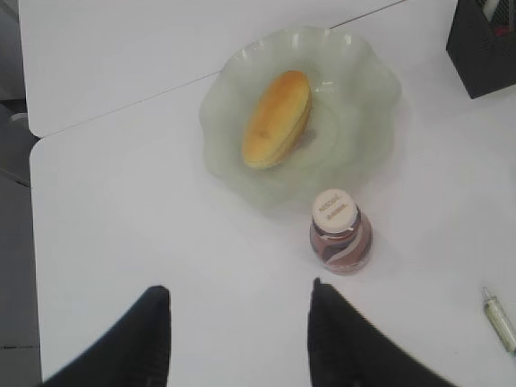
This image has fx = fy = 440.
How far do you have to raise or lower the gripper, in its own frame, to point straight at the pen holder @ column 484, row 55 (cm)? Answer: 4.9 centimeters up
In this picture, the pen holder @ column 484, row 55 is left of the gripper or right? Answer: right
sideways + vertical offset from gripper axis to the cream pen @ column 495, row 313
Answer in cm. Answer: 24.1 centimeters right, 17.3 centimeters down
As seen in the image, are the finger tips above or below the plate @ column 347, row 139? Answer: below
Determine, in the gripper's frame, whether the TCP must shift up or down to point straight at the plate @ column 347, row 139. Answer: down
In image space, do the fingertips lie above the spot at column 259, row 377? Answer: yes
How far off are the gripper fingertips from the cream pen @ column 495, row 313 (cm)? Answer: 38.6 centimeters
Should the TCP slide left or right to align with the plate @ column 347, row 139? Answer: right
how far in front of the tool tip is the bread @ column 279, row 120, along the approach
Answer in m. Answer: 0.370 meters
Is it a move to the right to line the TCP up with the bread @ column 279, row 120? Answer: yes
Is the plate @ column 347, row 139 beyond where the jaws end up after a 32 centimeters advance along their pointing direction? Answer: yes
